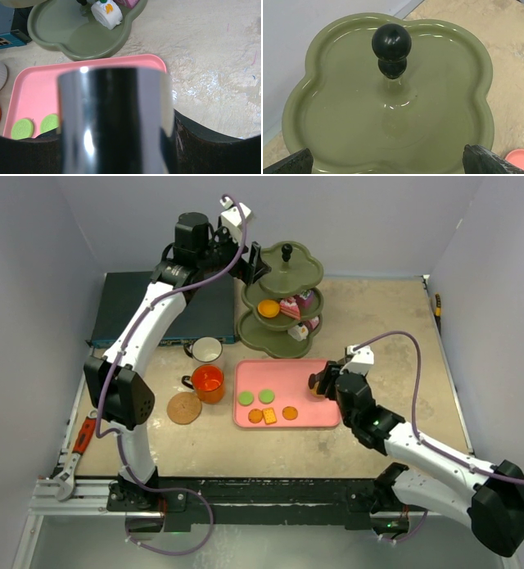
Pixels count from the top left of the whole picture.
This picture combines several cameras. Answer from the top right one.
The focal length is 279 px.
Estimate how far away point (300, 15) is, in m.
0.444
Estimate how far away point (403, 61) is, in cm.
21.4
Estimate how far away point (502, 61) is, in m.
0.593
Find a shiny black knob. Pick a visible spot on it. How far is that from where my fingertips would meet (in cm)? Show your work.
Where the fingertips would meet: pixel (392, 152), depth ≈ 14.8 cm
Shiny black knob: pixel (392, 43), depth ≈ 19.8 cm
Ahead = object depth - fingertip depth = 19.8 - 14.8 = 5.0 cm
Right of the fingertips ≈ -0.3 cm
Down from the fingertips ≈ -6.9 cm
Total distance = √(ahead² + right² + down²) = √(5.0² + (-0.3)² + (-6.9)²) = 8.5 cm
